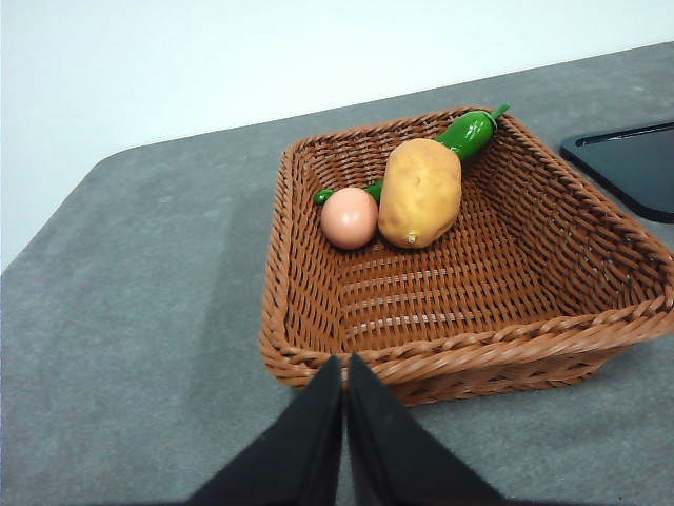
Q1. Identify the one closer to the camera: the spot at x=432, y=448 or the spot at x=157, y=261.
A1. spot at x=432, y=448

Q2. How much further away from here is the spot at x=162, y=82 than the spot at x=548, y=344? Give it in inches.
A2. 18.1

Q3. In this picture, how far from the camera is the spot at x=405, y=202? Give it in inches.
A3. 12.3

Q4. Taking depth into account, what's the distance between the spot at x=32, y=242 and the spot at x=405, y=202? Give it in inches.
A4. 15.5

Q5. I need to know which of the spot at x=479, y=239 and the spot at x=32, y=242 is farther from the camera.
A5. spot at x=32, y=242

